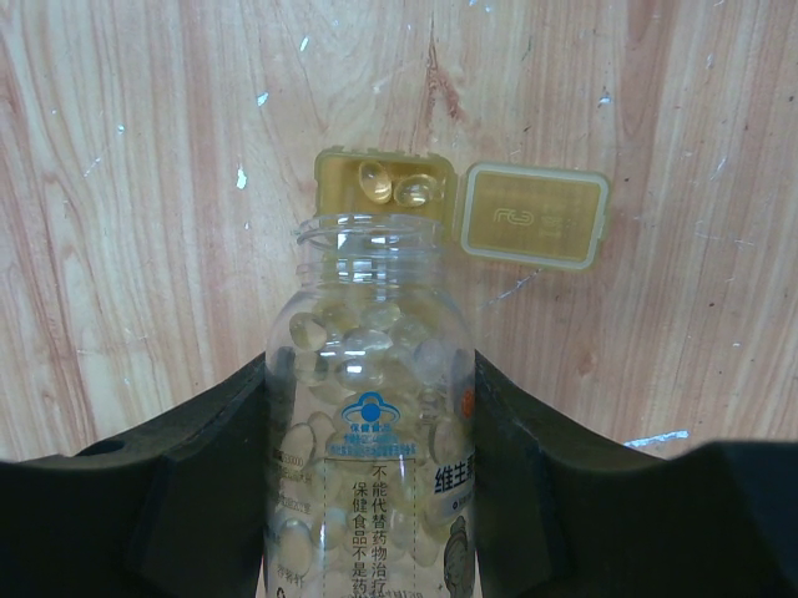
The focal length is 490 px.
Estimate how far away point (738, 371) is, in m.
0.18
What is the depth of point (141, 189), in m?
0.16
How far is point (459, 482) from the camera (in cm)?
10.2
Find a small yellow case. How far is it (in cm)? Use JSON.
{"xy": [382, 185], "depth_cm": 15.5}
